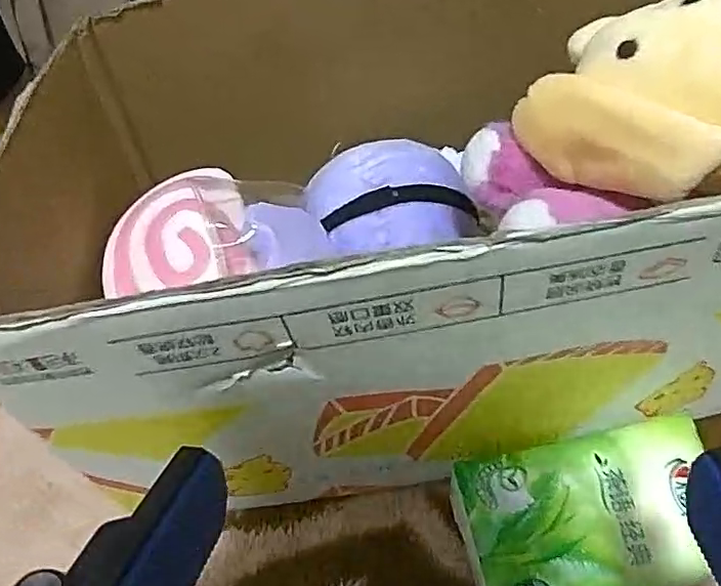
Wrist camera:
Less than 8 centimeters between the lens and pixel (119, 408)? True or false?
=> False.
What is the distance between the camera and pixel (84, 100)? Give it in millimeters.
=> ~209 millimeters.
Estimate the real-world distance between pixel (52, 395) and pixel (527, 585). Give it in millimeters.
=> ~125 millimeters.
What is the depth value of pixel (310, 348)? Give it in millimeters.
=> ~126 millimeters.
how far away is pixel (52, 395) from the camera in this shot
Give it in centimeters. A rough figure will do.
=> ~13 centimeters.
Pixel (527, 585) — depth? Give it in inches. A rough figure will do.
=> ~6 inches.
